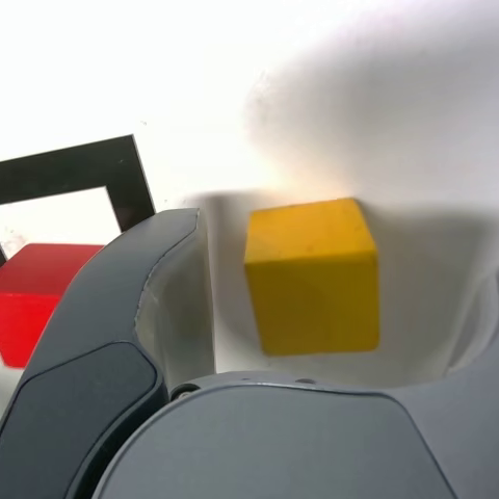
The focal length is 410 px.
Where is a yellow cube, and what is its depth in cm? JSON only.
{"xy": [311, 254], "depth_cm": 12.0}
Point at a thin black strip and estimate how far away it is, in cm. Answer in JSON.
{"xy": [107, 163], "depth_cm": 16.2}
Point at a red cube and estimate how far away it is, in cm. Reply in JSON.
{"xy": [20, 296], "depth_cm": 15.1}
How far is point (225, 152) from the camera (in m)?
0.15
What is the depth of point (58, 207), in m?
0.18
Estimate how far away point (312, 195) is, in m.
0.16
